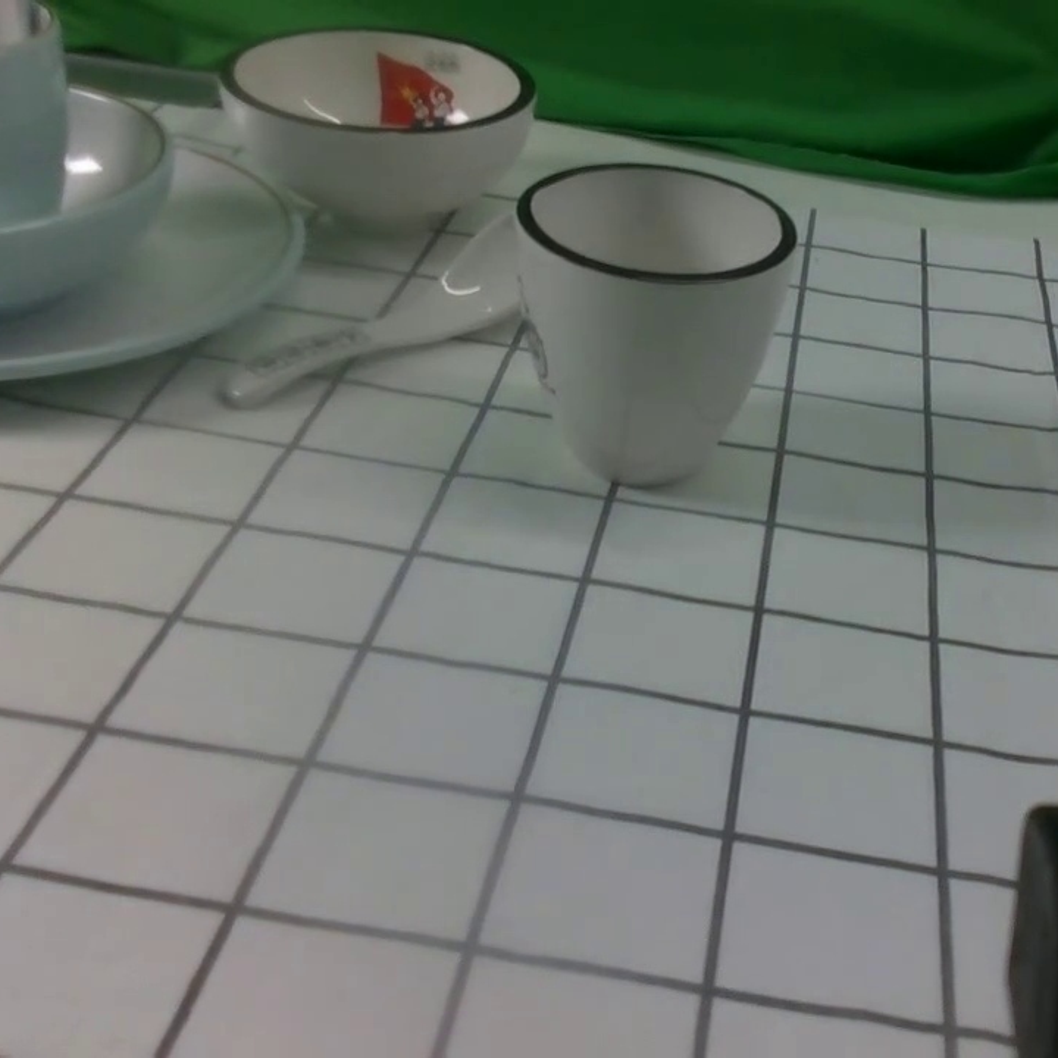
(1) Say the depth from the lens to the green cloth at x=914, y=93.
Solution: Maybe 61.4 cm.
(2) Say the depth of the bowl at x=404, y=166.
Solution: Maybe 47.0 cm.
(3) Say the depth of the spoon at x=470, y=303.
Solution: Maybe 46.2 cm.
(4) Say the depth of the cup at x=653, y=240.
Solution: Maybe 39.9 cm.
